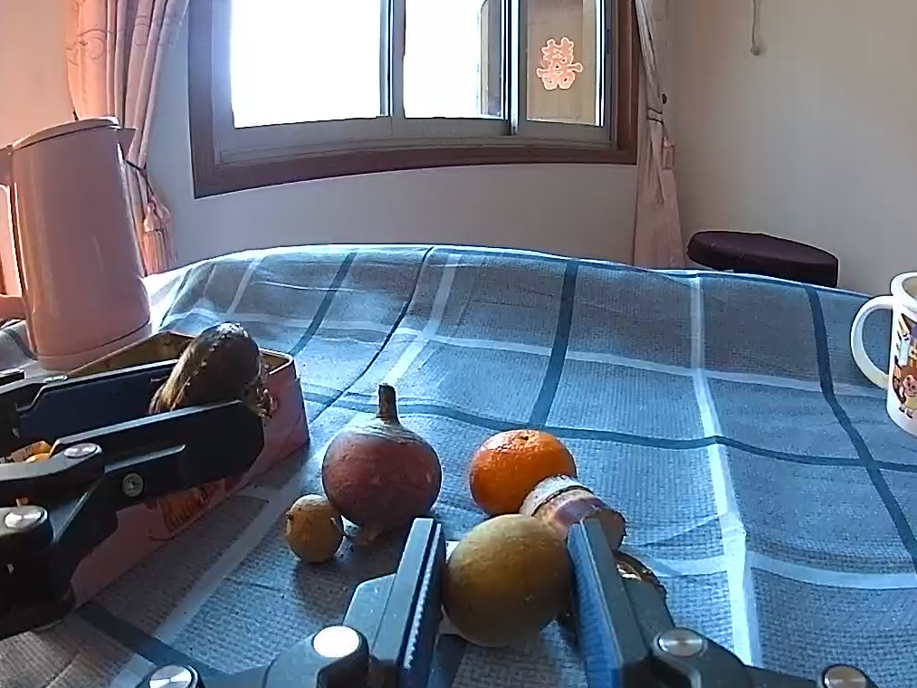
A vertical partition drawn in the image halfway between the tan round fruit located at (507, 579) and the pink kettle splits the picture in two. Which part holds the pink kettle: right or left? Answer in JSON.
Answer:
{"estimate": "left"}
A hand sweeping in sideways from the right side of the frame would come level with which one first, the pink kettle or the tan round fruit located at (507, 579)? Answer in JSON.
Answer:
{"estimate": "the tan round fruit"}
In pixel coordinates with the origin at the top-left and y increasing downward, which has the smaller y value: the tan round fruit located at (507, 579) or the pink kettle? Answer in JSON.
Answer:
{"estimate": "the pink kettle"}
